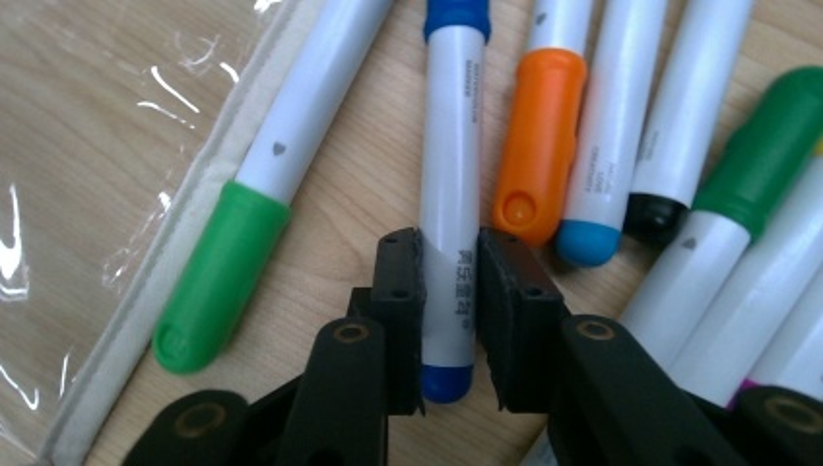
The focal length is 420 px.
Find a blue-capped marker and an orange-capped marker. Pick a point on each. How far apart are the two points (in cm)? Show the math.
Blue-capped marker: at (451, 175), depth ≈ 8.5 cm
Orange-capped marker: at (538, 146), depth ≈ 10.1 cm
Difference across the image ≈ 2.4 cm
Depth difference = 10.1 − 8.5 = 1.6 cm
Total distance = √(difference across the image² + depth difference²) = √(2.4² + 1.6²) = 2.9 cm
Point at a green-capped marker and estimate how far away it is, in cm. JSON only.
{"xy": [253, 204], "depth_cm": 9.9}
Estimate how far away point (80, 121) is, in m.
0.116
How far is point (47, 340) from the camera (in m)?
0.112
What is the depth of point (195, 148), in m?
0.115
